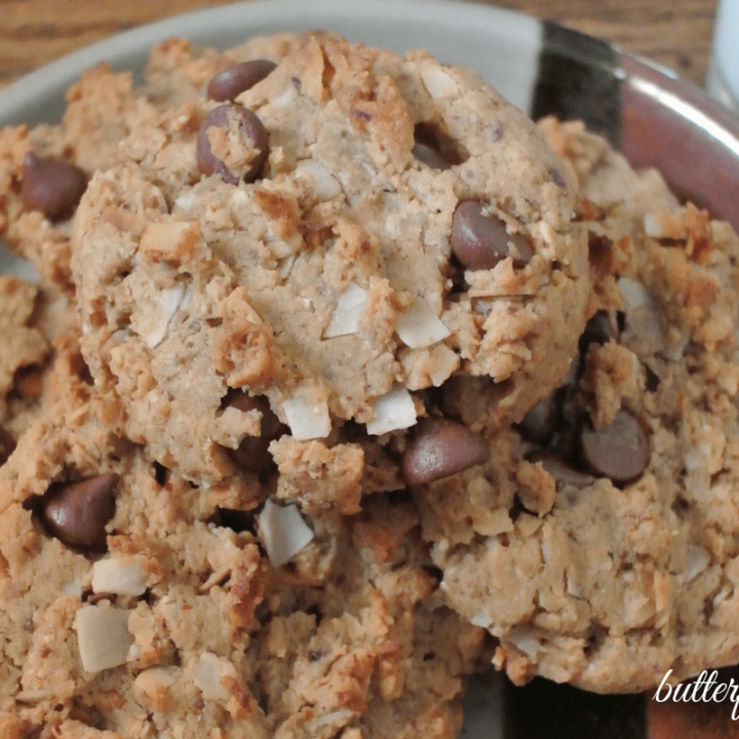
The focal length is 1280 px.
The estimated distance from the coconut flake seen at 283,532 to the chocolate chip seen at 441,451 is 2.7 centimetres.
From where the picture was taken, the cookie seen at 327,260 is about 16.1 centimetres away.
The coconut flake seen at 283,532 is at a depth of 17.0 centimetres.
